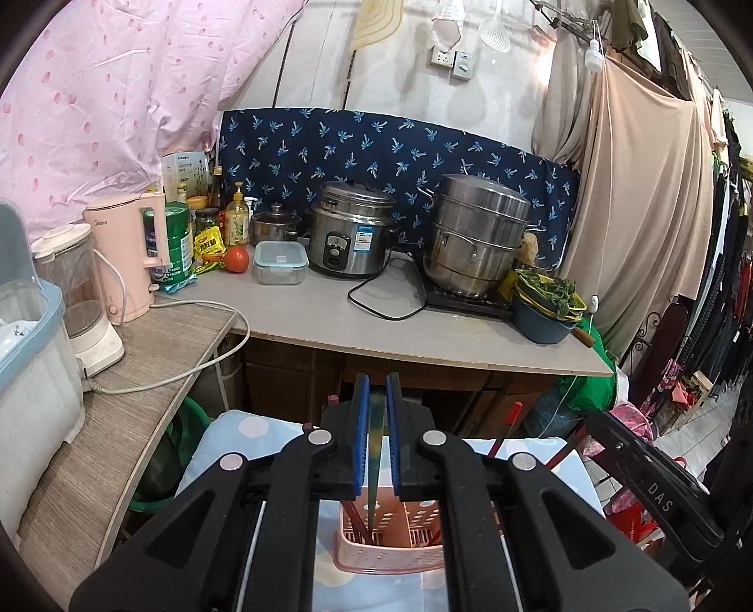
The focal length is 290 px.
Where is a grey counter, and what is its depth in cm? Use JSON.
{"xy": [377, 325], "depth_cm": 66.7}
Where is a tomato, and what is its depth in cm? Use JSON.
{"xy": [236, 259], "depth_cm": 74.0}
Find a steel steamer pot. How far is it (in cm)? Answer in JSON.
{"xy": [480, 231], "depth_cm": 69.4}
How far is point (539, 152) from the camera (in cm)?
97.5
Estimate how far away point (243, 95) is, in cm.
85.7
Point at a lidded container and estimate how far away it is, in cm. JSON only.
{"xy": [280, 261], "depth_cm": 71.7}
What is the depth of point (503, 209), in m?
0.661
